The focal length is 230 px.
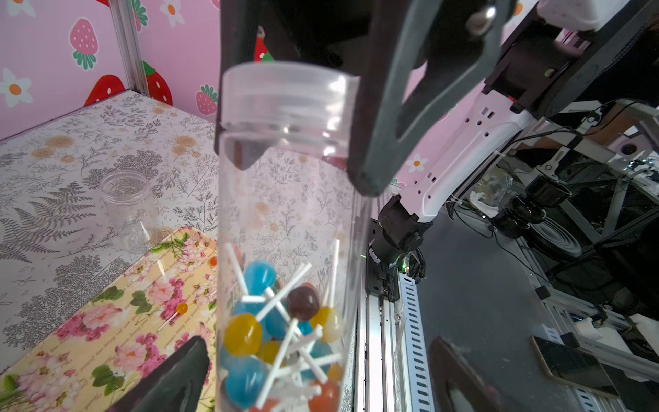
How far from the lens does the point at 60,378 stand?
254mm

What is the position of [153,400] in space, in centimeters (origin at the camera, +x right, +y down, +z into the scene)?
(-4.6, 4.8, 6.3)

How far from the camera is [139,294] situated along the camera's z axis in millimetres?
329

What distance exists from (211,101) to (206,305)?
57.5cm

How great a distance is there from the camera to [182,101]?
0.70m

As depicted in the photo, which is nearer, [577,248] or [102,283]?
[102,283]

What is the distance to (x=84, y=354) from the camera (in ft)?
0.89

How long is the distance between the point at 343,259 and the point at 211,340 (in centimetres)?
32.1

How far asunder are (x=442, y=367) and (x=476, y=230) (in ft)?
2.48

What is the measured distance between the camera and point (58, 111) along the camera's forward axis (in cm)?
51.5

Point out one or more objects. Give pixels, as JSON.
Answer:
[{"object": "candies", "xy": [278, 328]}]

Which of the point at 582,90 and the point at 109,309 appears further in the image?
the point at 109,309

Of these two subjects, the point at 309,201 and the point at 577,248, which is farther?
the point at 577,248

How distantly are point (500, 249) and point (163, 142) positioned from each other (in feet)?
3.13

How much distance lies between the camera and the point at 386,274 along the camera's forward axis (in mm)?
469

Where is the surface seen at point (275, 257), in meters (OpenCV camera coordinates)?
(-0.016, 0.014, 0.079)

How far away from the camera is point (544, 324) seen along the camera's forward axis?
1.772 ft

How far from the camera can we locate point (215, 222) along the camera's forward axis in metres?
0.45
